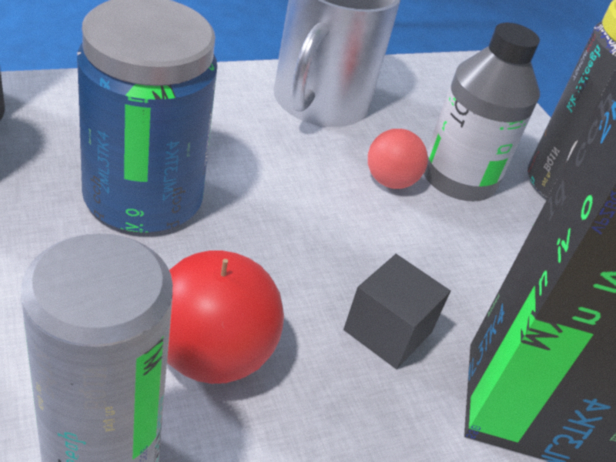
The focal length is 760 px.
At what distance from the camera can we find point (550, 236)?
355 mm

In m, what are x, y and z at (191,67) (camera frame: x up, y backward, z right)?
(0.087, -0.405, -0.062)

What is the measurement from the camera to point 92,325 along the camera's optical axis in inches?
10.17

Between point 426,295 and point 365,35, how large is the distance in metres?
0.211

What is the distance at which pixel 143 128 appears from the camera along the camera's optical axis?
0.416 meters

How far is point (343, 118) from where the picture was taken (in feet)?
1.944

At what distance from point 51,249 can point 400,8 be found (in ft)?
7.266

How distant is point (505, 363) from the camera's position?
14.58 inches

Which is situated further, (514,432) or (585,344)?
(514,432)

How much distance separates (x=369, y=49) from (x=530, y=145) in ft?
0.550

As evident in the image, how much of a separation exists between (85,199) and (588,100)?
0.337 meters

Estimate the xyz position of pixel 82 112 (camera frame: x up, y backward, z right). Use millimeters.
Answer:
(67, -432, -128)

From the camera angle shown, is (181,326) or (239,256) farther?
(239,256)

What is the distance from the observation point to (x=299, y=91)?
535 mm

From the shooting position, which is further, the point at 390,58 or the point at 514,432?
the point at 390,58

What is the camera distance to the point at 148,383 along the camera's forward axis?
29.1cm

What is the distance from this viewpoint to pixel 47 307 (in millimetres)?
260
